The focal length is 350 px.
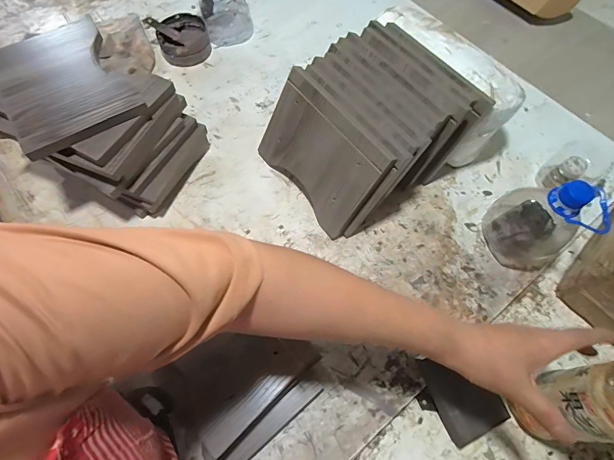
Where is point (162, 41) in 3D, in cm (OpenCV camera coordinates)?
(-27.4, -35.8, 66.4)

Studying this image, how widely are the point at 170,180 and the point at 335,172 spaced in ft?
0.801

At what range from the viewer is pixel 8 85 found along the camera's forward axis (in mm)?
449

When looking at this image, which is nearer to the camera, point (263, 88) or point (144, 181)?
point (144, 181)

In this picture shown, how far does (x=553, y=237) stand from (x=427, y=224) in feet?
0.507

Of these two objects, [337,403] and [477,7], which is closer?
[337,403]

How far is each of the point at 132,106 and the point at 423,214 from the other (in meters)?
0.426

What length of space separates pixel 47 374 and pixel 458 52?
592 mm

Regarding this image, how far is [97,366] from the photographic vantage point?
0.175 meters

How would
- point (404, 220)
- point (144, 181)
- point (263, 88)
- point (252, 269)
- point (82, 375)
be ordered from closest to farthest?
point (82, 375) < point (252, 269) < point (144, 181) < point (404, 220) < point (263, 88)

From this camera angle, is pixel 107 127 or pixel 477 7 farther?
pixel 477 7

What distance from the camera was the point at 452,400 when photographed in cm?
41.1

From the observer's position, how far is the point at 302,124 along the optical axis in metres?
0.488

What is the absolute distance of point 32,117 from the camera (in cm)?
42.3

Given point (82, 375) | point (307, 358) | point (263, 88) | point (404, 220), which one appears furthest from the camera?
point (263, 88)

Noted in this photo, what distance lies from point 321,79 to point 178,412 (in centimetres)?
44.0

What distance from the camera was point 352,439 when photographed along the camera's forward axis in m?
0.401

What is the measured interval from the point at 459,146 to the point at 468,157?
5.4cm

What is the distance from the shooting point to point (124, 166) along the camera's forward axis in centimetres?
43.9

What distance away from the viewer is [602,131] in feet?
2.052

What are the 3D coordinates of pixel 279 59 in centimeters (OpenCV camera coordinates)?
(-5.2, -32.7, 67.0)

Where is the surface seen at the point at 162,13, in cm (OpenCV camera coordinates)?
(-30.9, -46.4, 74.8)

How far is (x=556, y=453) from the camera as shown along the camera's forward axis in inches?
16.66
